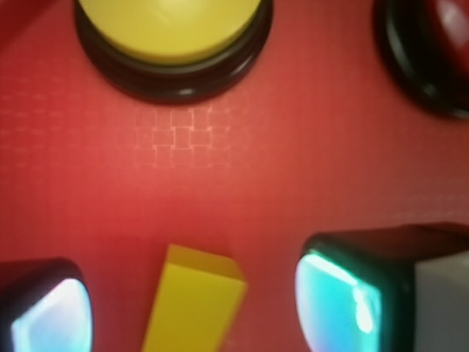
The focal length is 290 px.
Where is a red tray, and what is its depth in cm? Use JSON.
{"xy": [55, 164], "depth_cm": 12.6}
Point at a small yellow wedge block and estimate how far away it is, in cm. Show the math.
Location: (200, 292)
Endpoints: (153, 306), (230, 326)
Apparent size = sqrt((230 - 153)**2 + (326 - 306)**2) = 80 px
Real size ~ 3.1 cm
Distance from the camera = focal length * real size / apparent size = 290 * 3.1 / 80 = 11.2 cm
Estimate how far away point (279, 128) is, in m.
0.131
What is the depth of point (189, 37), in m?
0.099
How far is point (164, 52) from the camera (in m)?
0.099
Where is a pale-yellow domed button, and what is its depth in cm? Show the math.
Location: (164, 14)
Endpoints: (87, 14), (253, 14)
Apparent size = 253 - 87 = 166 px
Real size ~ 6.0 cm
Distance from the camera = focal length * real size / apparent size = 290 * 6.0 / 166 = 10.5 cm
